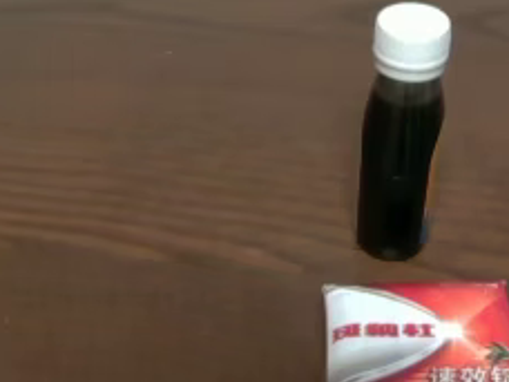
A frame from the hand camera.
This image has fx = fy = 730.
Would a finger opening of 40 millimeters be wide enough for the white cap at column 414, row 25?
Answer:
yes
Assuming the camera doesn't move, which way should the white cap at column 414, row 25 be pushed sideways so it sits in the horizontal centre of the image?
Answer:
left
